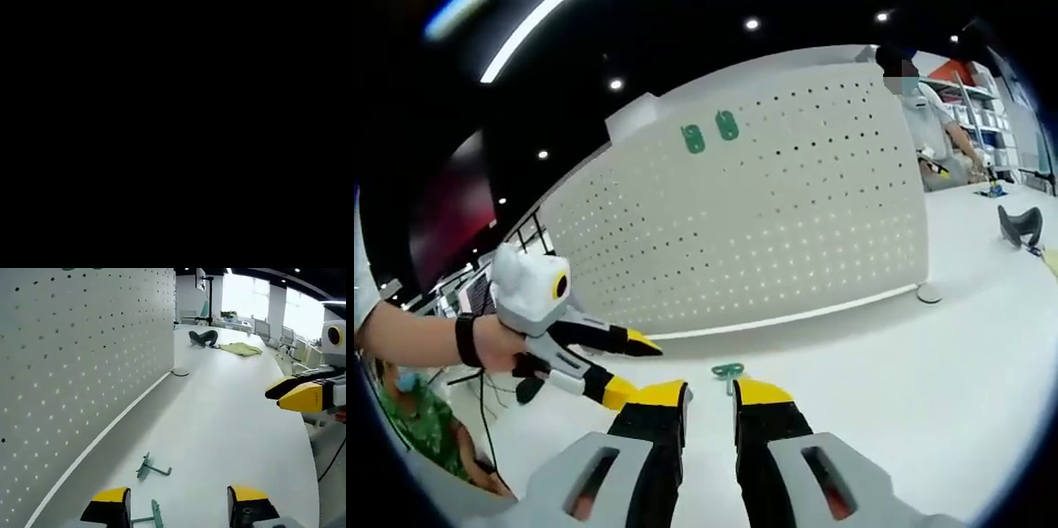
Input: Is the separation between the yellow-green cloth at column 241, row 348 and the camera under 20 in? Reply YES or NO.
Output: NO
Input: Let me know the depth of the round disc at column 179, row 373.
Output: The depth is 19.0 in.
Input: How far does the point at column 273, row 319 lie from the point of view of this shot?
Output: The point at column 273, row 319 sits about 159.7 in away.
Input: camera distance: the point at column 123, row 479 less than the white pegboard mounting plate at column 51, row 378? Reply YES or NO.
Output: NO
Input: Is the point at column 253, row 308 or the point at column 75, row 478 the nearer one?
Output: The nearer one is the point at column 75, row 478.
